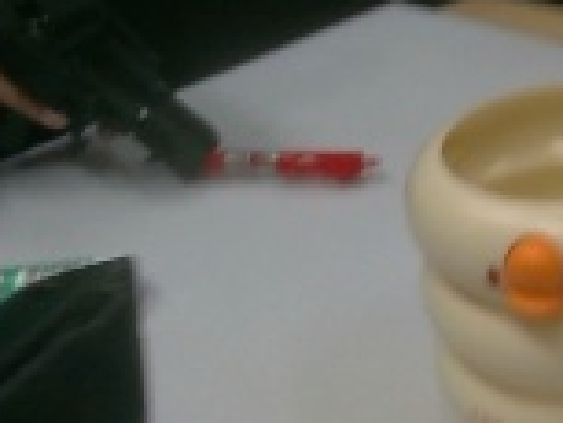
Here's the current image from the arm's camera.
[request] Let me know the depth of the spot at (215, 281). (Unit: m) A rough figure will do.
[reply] 0.39
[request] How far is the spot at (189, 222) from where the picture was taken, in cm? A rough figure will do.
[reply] 45
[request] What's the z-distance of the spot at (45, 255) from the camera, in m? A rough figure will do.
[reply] 0.45
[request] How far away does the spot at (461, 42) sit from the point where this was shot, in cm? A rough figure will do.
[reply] 58
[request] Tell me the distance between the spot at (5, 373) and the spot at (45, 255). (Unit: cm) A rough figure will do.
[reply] 39
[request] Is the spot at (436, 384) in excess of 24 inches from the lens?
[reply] no
